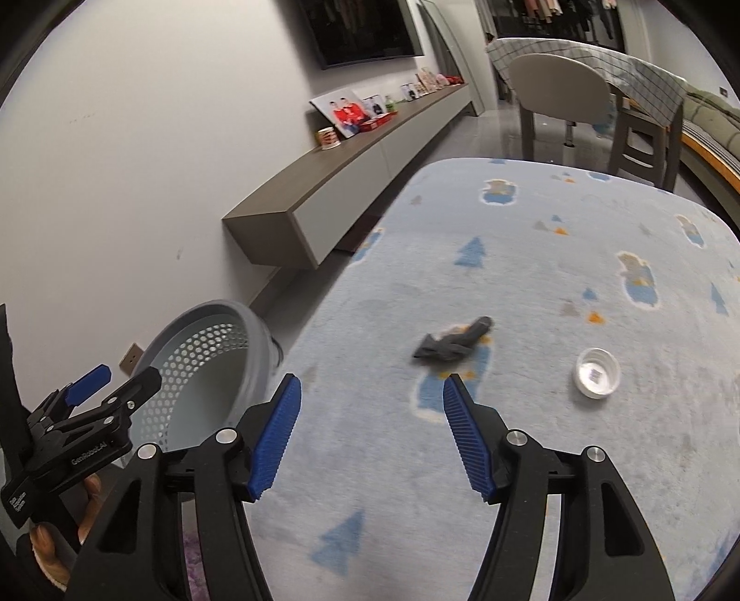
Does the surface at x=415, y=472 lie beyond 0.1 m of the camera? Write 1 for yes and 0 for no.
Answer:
1
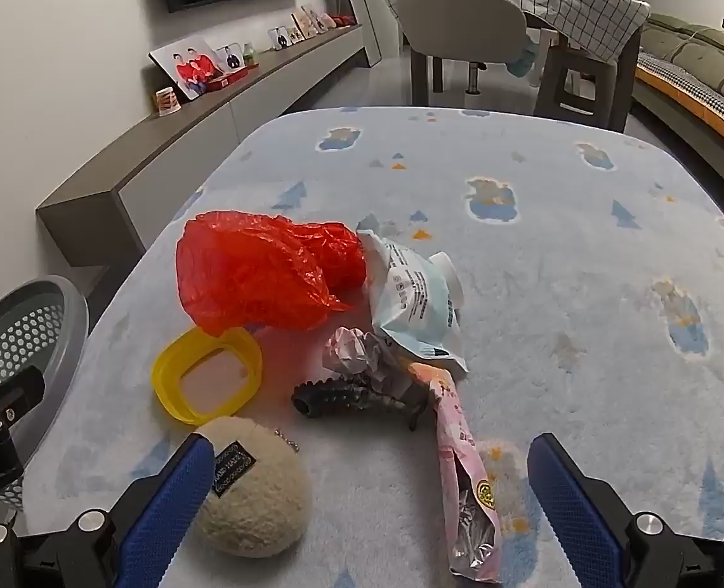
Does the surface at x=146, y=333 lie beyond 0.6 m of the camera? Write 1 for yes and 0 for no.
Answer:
0
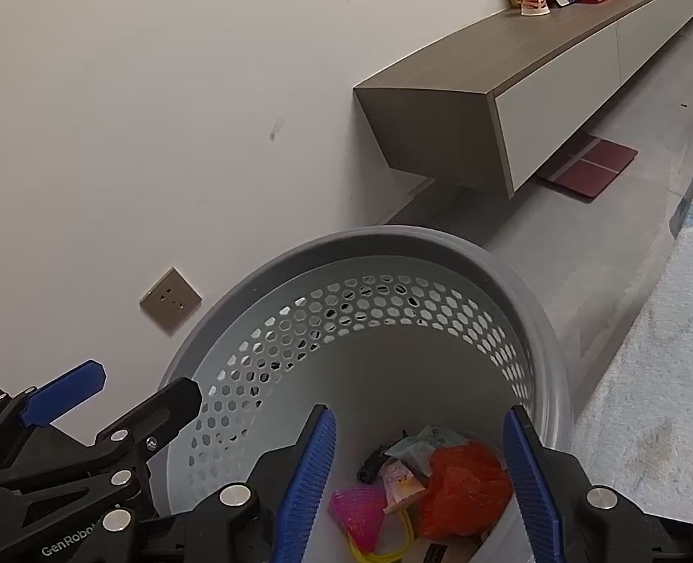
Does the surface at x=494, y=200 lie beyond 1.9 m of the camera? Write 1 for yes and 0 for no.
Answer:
0
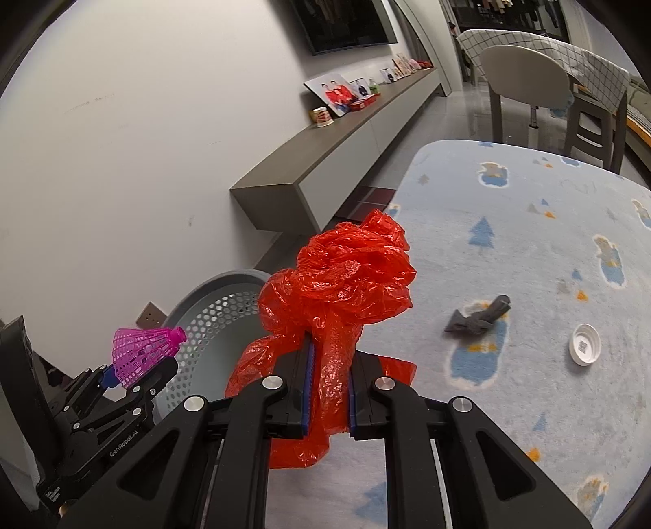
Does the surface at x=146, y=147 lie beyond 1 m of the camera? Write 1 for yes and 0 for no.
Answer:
0
